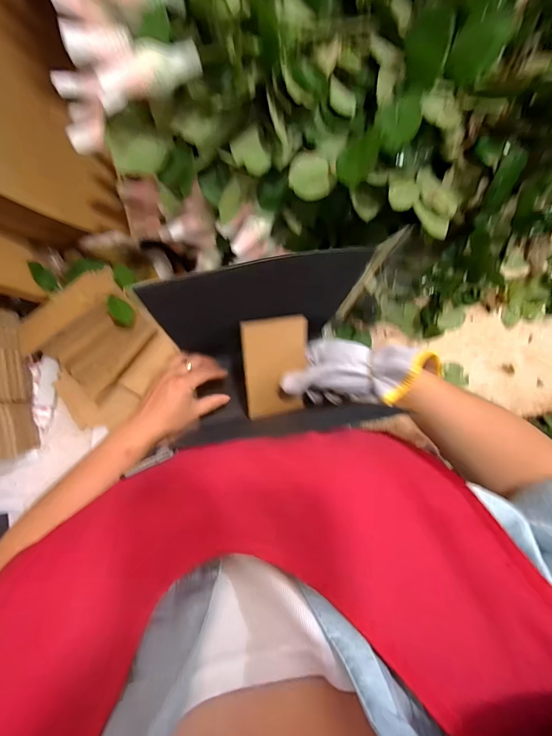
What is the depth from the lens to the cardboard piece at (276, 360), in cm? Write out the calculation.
Edge pixels: (273, 318), (273, 415)
Real span parallel to the image plane ~ 12.7 cm
Span in pixels = 415 - 318 = 97 px
Focal length ~ 330 px
Depth = focal length * real span / span in pixels = 330 * 12.7 / 97 = 43.2 cm
